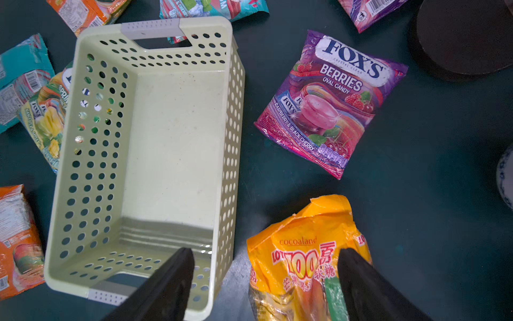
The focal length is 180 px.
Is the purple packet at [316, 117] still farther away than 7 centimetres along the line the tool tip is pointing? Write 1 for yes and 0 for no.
1
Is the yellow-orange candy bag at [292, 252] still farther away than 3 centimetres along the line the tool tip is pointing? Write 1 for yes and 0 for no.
1
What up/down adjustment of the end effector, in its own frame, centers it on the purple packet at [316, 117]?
Up 2.5 centimetres
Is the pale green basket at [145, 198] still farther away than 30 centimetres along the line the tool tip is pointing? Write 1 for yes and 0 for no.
0
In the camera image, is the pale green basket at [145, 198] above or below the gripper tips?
Above
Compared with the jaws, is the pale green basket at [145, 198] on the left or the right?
Left
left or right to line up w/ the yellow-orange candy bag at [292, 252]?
Right
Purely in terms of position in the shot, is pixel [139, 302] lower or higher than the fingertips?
Lower
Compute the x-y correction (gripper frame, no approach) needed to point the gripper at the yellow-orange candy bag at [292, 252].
Right 3.3 centimetres and down 8.7 centimetres
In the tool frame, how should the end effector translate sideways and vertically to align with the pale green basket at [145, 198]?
Left 18.8 centimetres and down 9.5 centimetres
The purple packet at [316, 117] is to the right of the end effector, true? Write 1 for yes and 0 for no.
1
